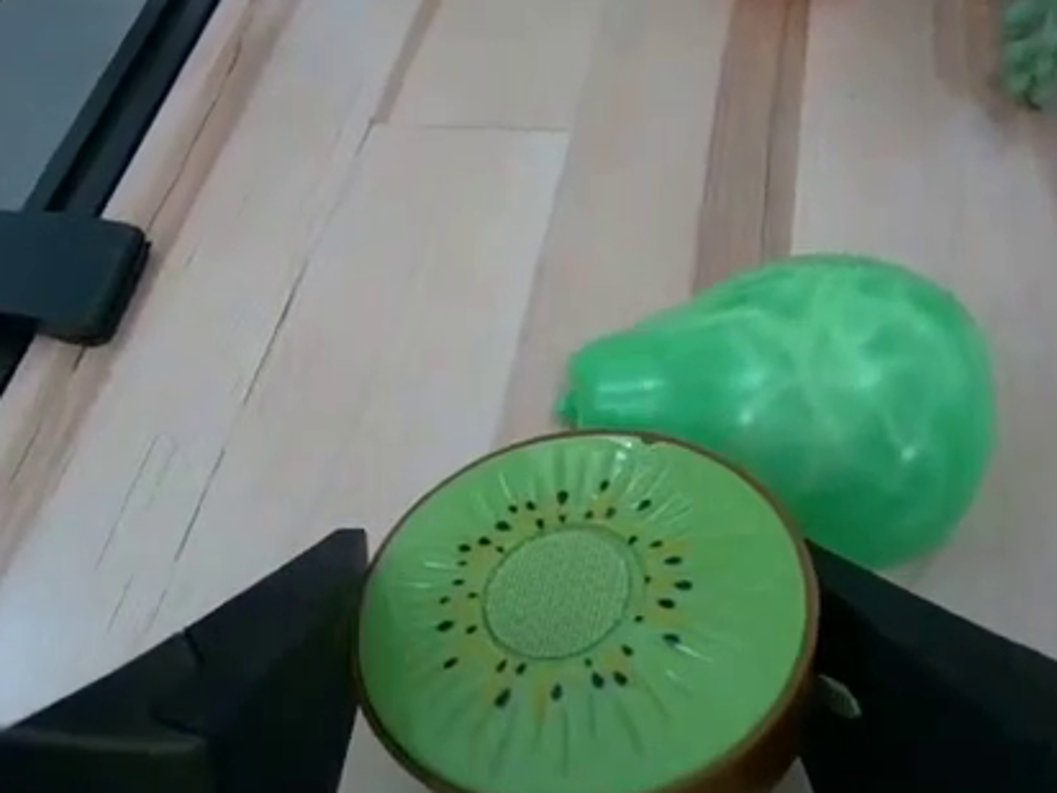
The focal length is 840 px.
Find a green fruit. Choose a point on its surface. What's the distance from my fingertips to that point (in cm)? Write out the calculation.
Where the fingertips would meet: at (570, 566), depth ≈ 10.9 cm
Green fruit: at (809, 370), depth ≈ 10.7 cm
Ahead = object depth - fingertip depth = 10.7 - 10.9 = -0.2 cm
Right of the fingertips ≈ 3.1 cm
Down from the fingertips ≈ -2.5 cm
Straight-line distance = √(ahead² + right² + down²) = √((-0.2)² + 3.1² + (-2.5)²) = 4.0 cm
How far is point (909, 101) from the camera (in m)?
0.16
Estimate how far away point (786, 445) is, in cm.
10.5
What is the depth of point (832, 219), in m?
0.15
